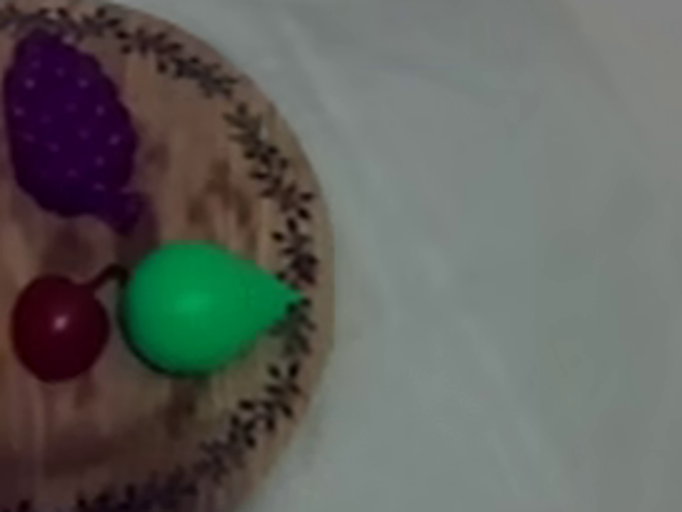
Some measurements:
Which is nearer in depth, the grapes at (73, 118) or point (425, 161)?
the grapes at (73, 118)

In terms of depth, which comes first from the camera: point (470, 455) or point (56, 323)?
point (56, 323)

Let me know whether point (660, 260) is farther from the camera than 1.4 meters. (yes/no)
no

Find the depth of point (118, 163). Round it.
about 0.46 meters

please estimate depth for point (286, 330)
Round it.
about 0.49 meters

Estimate depth: point (3, 158). Round it.
about 0.49 meters

